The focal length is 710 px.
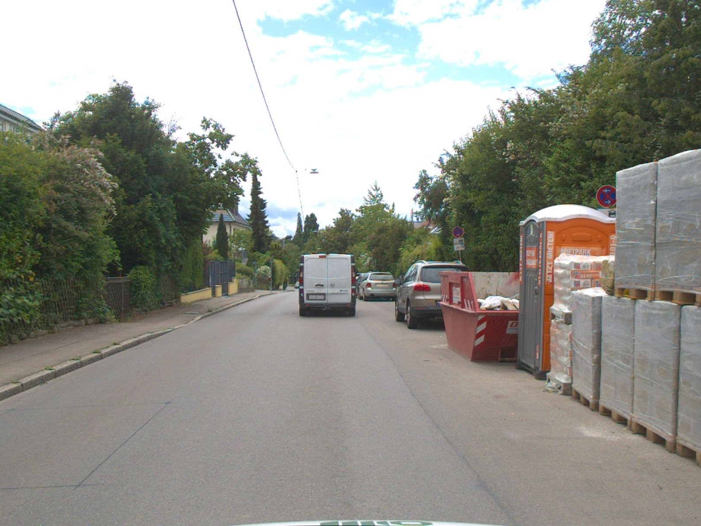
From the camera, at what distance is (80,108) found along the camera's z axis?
24.0 metres

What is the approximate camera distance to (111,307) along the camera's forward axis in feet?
65.5

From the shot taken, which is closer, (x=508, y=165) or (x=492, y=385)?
(x=492, y=385)

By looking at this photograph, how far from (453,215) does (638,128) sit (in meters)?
16.7

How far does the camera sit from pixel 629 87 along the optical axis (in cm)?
1389

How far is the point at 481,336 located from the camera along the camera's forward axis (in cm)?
1138

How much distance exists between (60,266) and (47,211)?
3.82 feet

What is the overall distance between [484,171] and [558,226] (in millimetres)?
12278

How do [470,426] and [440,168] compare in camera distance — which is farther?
[440,168]

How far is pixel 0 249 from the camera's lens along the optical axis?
1188 cm

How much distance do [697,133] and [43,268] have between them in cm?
1327

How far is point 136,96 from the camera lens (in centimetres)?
2466

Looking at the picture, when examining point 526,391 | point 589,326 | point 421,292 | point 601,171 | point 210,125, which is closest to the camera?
point 589,326

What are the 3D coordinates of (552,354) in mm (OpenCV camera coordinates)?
(2803, 1211, 9892)

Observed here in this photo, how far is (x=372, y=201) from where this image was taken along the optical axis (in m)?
75.8

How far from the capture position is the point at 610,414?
7556mm

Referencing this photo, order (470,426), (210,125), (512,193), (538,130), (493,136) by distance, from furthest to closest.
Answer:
(210,125) → (512,193) → (493,136) → (538,130) → (470,426)

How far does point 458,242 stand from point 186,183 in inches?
414

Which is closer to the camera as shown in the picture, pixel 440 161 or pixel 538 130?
pixel 538 130

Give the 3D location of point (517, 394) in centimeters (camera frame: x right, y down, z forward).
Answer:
(204, 153, 869)

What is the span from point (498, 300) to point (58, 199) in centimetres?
894

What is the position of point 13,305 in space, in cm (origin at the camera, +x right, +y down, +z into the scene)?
(-607, 73, 1265)

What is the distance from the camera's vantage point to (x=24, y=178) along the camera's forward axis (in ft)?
41.7
